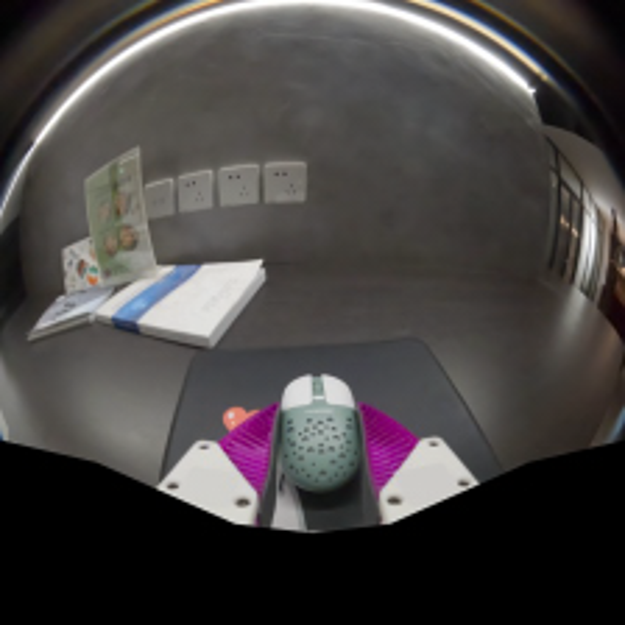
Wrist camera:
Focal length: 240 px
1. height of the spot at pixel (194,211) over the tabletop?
approximately 5.6 inches
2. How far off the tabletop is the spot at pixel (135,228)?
approximately 5.4 inches
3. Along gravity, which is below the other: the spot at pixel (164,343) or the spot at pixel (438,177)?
the spot at pixel (164,343)
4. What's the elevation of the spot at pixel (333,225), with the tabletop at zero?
approximately 3.6 inches
